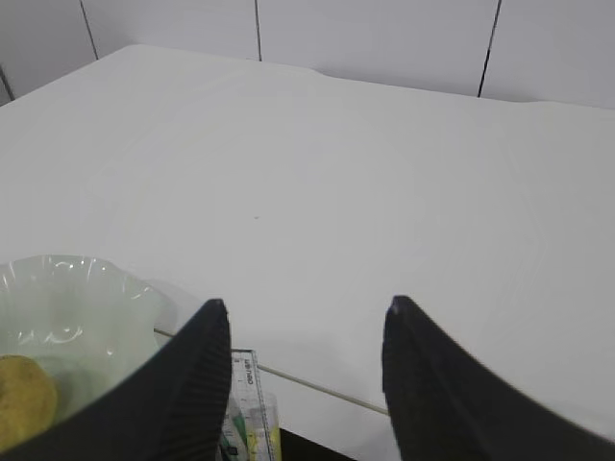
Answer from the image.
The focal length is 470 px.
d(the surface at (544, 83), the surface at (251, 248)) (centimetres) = 55.2
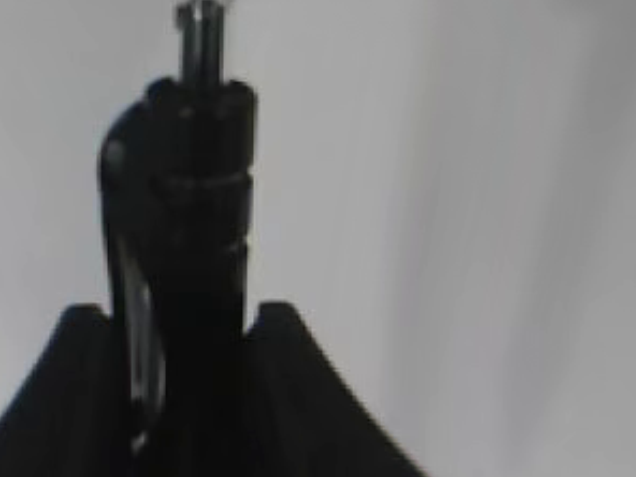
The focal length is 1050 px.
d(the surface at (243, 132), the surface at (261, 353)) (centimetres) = 2.2
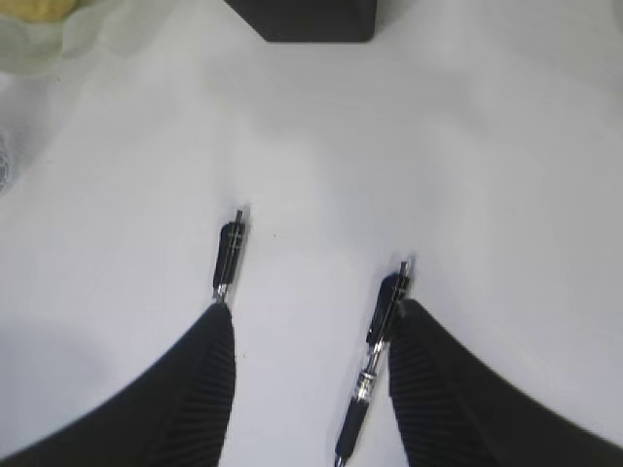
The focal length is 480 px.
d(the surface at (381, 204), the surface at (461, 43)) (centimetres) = 10.8
